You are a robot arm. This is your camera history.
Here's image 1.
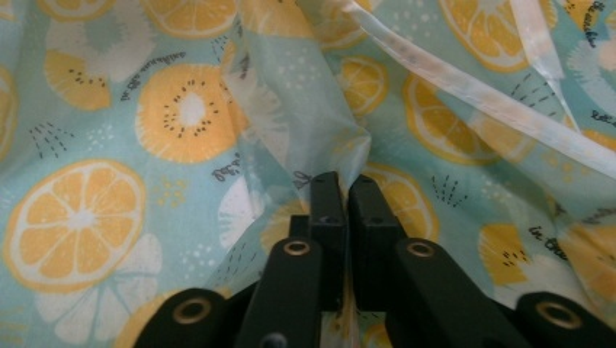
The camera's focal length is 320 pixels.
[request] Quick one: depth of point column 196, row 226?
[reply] roughly 3.7 inches
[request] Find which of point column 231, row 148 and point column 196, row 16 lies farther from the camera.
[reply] point column 196, row 16
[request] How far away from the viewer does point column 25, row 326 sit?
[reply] roughly 4.2 inches
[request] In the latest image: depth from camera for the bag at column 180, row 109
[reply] roughly 4.5 inches
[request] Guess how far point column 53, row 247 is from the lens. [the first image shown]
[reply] roughly 4.5 inches
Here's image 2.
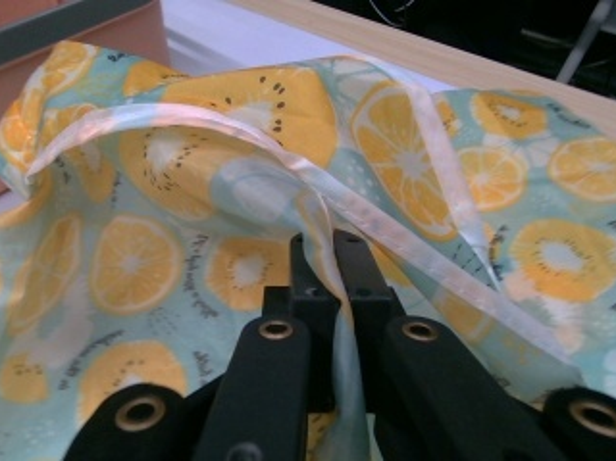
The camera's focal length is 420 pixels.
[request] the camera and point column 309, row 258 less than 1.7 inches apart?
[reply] nope
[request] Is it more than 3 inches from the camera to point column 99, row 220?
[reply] yep
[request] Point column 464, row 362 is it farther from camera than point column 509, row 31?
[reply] nope
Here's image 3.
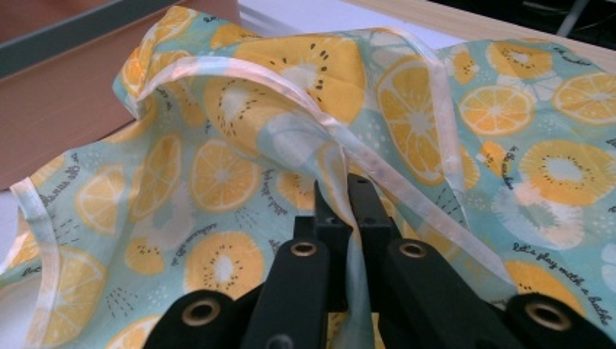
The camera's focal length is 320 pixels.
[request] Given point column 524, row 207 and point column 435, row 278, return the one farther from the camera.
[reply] point column 524, row 207
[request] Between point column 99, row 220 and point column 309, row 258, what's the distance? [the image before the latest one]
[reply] roughly 4.9 inches
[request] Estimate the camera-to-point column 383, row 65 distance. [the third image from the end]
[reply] roughly 4.6 inches
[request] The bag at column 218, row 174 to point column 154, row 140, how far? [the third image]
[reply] roughly 1.8 inches
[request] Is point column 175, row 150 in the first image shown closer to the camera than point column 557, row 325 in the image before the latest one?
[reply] yep
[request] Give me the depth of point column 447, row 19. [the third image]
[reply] roughly 14.4 inches
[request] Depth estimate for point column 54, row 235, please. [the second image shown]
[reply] roughly 6.5 inches
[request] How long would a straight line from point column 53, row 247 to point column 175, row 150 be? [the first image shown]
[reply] roughly 2.4 inches
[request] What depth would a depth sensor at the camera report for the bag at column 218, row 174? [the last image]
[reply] roughly 7.9 inches
